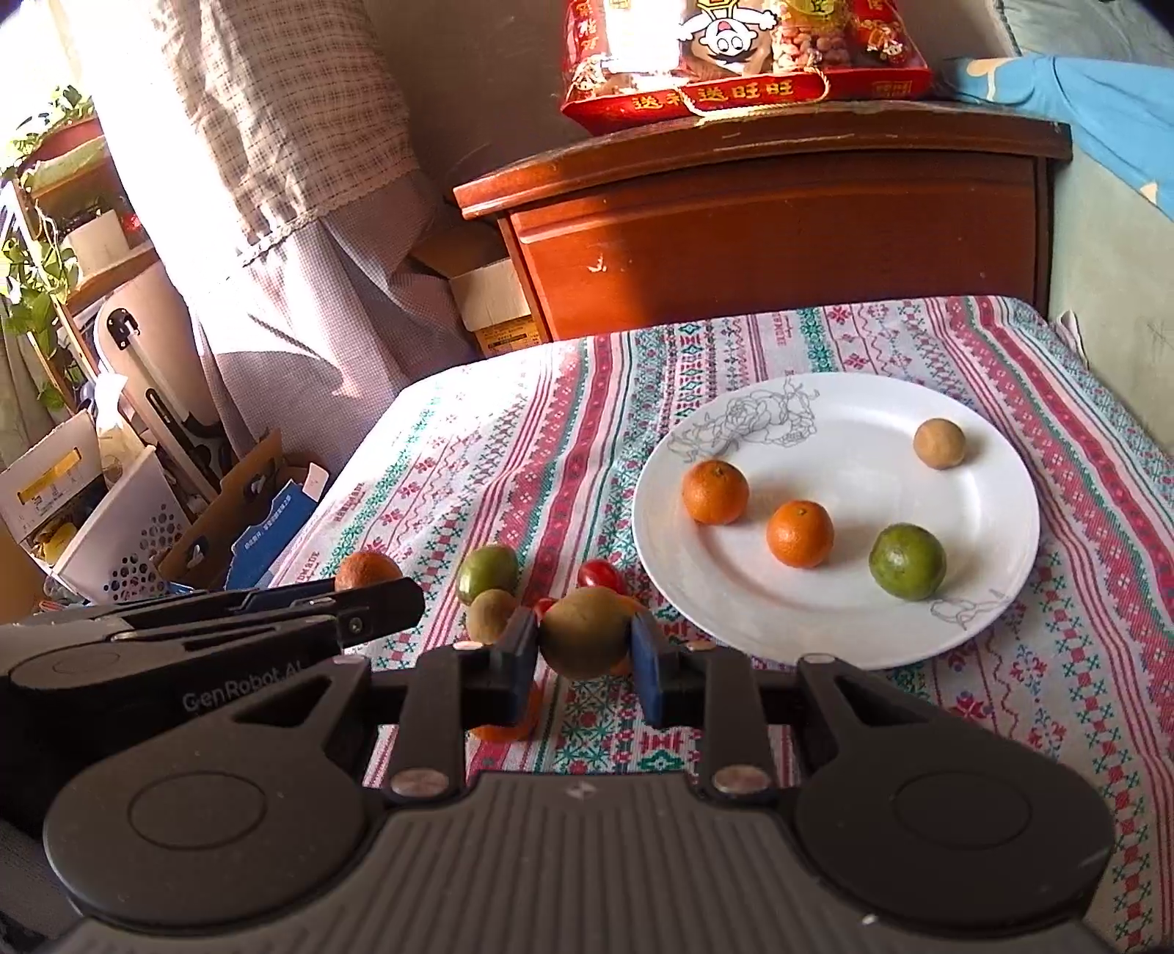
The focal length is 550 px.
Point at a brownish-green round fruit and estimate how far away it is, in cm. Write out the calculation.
Position in the image: (585, 632)
Opposite edges: (584, 588), (584, 678)
Apparent size = 678 - 588 = 90 px
Actual size ≈ 2.4 cm
Depth = focal length · actual size / apparent size = 550 · 2.4 / 90 = 14.7 cm
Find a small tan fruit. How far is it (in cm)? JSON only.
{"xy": [940, 442], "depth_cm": 22.1}
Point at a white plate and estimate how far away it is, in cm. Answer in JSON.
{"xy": [844, 632], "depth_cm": 18.6}
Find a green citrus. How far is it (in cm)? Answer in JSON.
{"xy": [908, 562], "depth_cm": 17.9}
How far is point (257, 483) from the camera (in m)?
0.59
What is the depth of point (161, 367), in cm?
61.4
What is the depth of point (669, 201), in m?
0.36
